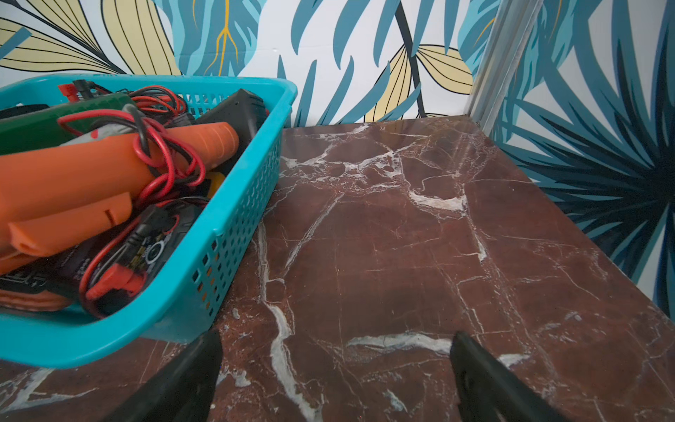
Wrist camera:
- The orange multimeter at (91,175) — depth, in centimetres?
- Roughly 11.9 centimetres.
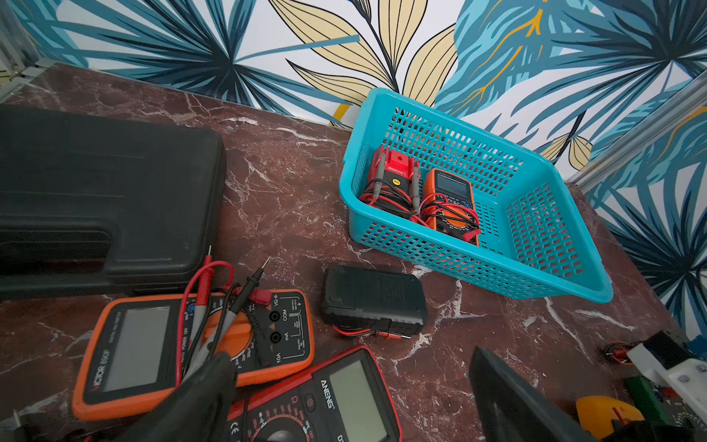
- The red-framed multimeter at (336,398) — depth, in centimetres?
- Roughly 22.2 centimetres.
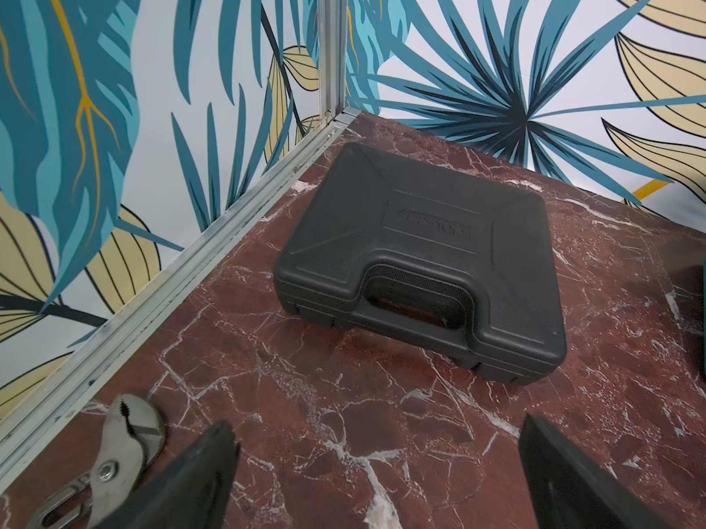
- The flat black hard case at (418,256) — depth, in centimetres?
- Roughly 24.2 centimetres.
